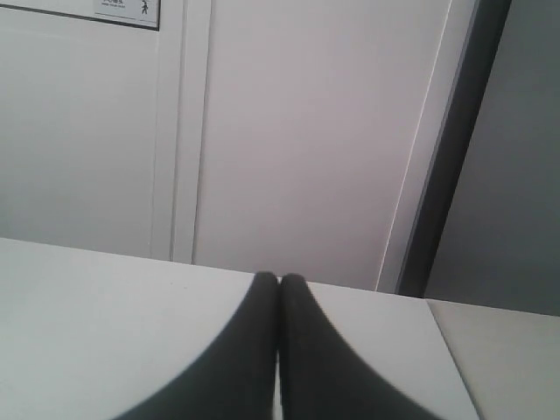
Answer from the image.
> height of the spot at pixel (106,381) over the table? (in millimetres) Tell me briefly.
Relative to the table, the height of the spot at pixel (106,381) is 0 mm.
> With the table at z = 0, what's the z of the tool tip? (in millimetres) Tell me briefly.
The tool tip's height over the table is 344 mm.
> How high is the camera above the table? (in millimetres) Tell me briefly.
The camera is 415 mm above the table.
